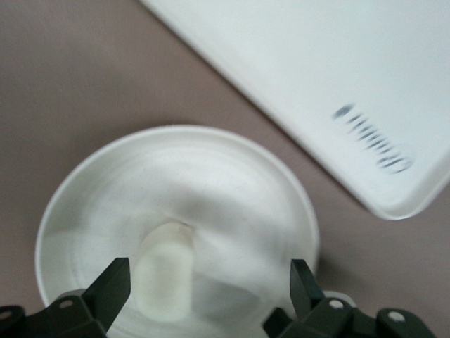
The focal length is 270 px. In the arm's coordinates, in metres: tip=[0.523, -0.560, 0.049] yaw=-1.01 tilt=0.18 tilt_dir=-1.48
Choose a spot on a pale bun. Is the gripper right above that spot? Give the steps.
Pale bun: pixel (165, 282)
Where the gripper would land: (204, 241)
Error right in the picture ≈ -0.027 m
Error up in the picture ≈ -0.008 m
Picture right, in the arm's axes = (cos(yaw), sin(yaw)) = (cos(-1.01), sin(-1.01)) = (0.532, -0.847)
Picture up, in the arm's axes = (-sin(yaw), cos(yaw)) = (0.847, 0.532)
Move = error right * picture right + error up * picture up = -0.027 * (0.532, -0.847) + (-0.008) * (0.847, 0.532) = (-0.021, 0.019) m
Goal = tip + move = (0.523, -0.560) + (-0.021, 0.019) = (0.502, -0.541) m
Length of the move = sqrt((-0.021)^2 + 0.019^2) = 0.028 m
Lined up (within 0.02 m)? 0.028 >= 0.02, so no
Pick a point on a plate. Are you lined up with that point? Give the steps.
Plate: pixel (211, 137)
Where the gripper would land: (204, 241)
Error right in the picture ≈ 0.007 m
Error up in the picture ≈ 0.081 m
Picture right, in the arm's axes = (cos(yaw), sin(yaw)) = (cos(-1.01), sin(-1.01)) = (0.532, -0.847)
Picture up, in the arm's axes = (-sin(yaw), cos(yaw)) = (0.847, 0.532)
Move = error right * picture right + error up * picture up = 0.007 * (0.532, -0.847) + 0.081 * (0.847, 0.532) = (0.072, 0.037) m
Goal = tip + move = (0.523, -0.560) + (0.072, 0.037) = (0.595, -0.523) m
Length of the move = sqrt(0.072^2 + 0.037^2) = 0.081 m
Lined up (within 0.02 m)? 0.081 >= 0.02, so no
